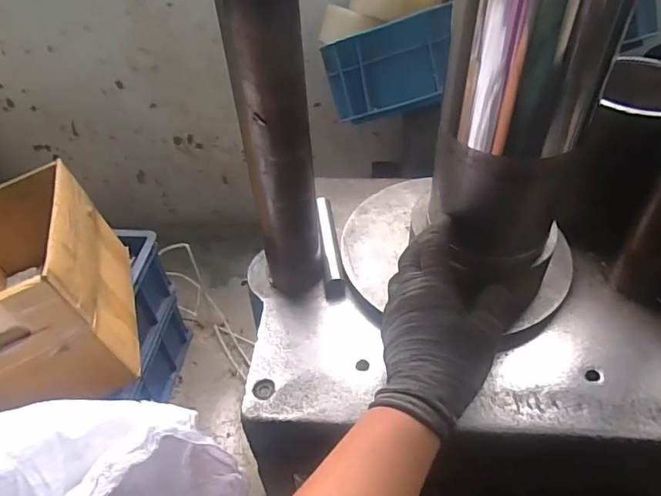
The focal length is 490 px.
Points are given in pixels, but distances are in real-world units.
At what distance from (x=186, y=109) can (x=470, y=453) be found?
88.5 centimetres

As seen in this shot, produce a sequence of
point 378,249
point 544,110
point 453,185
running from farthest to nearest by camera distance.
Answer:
1. point 378,249
2. point 453,185
3. point 544,110

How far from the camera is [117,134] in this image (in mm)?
1149

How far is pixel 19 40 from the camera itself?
994 millimetres

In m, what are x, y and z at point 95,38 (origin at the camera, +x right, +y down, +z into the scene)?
(-0.477, -0.424, 0.989)

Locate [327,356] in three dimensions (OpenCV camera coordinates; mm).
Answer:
(-4, 114, 509)

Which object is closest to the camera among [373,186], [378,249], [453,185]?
[453,185]

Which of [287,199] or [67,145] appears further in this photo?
[67,145]

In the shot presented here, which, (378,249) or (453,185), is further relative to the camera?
(378,249)

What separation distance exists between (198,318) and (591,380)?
2.685ft

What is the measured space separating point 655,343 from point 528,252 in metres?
0.174

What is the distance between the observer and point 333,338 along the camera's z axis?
527 millimetres

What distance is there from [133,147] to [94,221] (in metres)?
0.482

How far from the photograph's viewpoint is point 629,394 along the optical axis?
462mm

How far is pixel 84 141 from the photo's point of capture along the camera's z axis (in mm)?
1164

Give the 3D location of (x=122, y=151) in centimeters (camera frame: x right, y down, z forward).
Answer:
(-50.4, -23.4, 117.8)

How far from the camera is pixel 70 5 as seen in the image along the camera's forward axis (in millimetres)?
948

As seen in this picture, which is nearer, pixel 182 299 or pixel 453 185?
pixel 453 185

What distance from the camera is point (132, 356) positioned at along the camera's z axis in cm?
64.8

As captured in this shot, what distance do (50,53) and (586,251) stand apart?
3.501 feet

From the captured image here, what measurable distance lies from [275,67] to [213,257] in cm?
88.8

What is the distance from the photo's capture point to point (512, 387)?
18.76 inches

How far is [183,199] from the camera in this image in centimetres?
124.6
